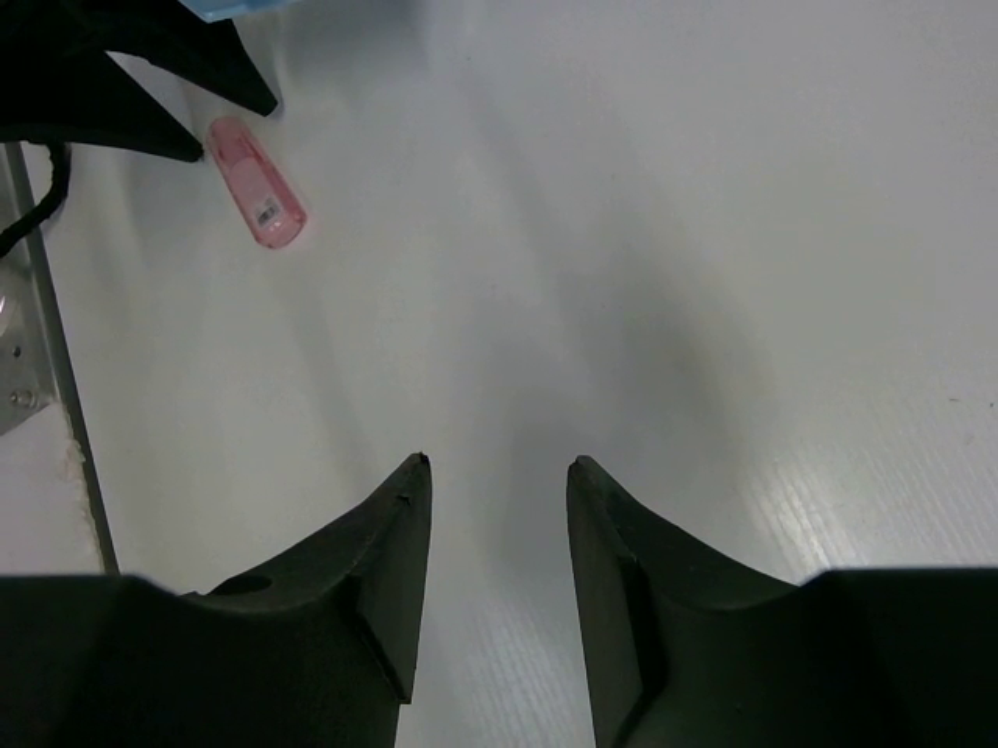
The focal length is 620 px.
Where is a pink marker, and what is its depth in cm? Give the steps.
Position in the image: (275, 217)
Edge pixels: (233, 194), (275, 166)
Size in the image = sqrt((275 - 233)^2 + (194 - 166)^2) = 50 px
Physical size ≈ 2.8 cm
Distance from the camera = focal length * physical size / size in the image = 620 * 2.8 / 50 = 34.7 cm
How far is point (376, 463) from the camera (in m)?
0.282
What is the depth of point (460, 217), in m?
0.283
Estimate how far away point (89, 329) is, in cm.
35.2
